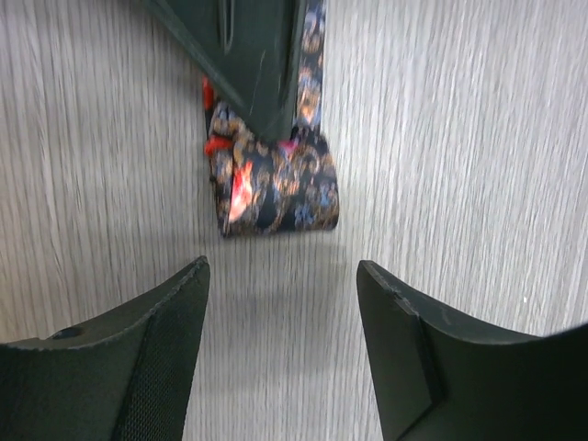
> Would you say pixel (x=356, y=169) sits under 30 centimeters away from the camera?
yep
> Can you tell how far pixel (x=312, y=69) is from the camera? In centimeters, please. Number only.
14.4
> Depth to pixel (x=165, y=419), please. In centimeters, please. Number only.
9.4
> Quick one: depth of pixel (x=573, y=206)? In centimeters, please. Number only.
18.1
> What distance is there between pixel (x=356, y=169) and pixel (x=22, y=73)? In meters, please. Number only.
0.133
